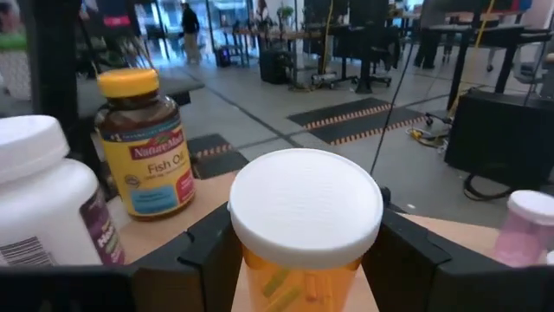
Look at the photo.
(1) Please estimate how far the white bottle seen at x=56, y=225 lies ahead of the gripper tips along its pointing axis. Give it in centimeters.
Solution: 2.3 centimeters forward.
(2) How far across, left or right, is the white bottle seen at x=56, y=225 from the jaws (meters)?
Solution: Around 0.121 meters left.
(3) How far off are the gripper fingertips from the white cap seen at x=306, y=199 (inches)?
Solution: 1.1 inches.
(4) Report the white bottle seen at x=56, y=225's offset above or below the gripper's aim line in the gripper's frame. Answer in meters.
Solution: Go 0.026 meters down.
